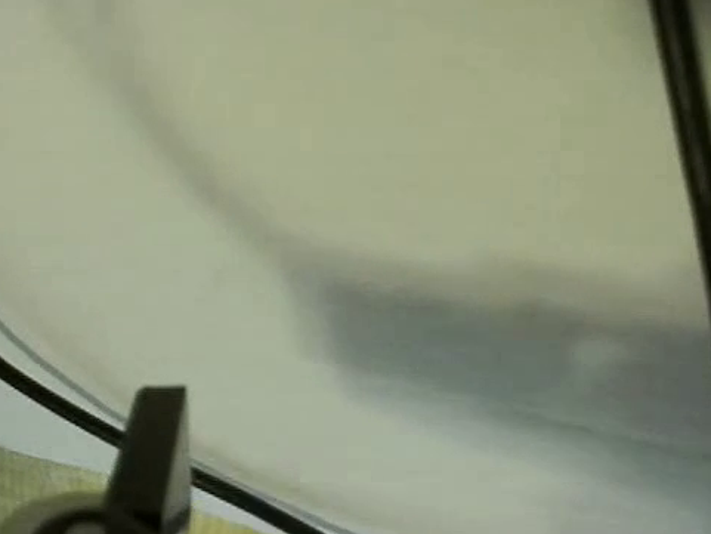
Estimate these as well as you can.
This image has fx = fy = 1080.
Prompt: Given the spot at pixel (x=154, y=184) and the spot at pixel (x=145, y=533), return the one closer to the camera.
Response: The spot at pixel (x=145, y=533).

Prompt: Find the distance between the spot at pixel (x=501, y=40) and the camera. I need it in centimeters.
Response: Approximately 17.6 cm.

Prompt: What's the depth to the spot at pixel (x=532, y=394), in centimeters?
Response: Approximately 21.4 cm.

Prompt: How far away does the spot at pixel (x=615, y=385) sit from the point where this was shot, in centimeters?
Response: Approximately 20.2 cm.

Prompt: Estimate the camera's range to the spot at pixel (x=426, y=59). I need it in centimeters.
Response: Approximately 18.5 cm.

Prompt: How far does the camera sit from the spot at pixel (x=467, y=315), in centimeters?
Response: Approximately 20.9 cm.

